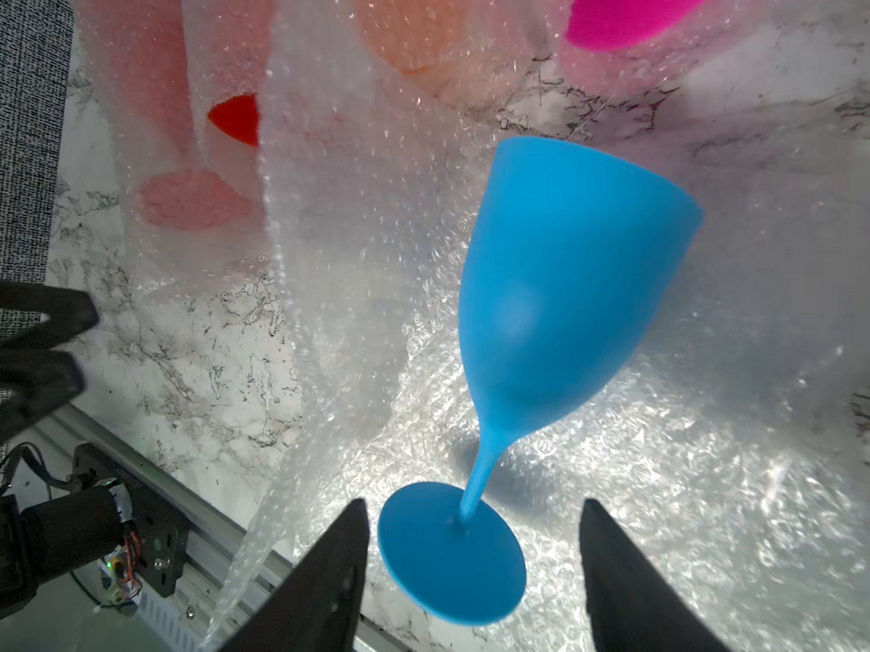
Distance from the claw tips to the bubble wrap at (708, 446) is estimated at 0.14 meters.
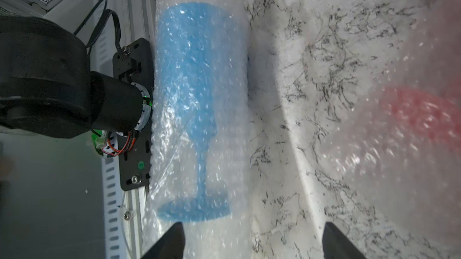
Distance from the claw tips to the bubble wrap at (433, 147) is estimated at 0.11 meters.
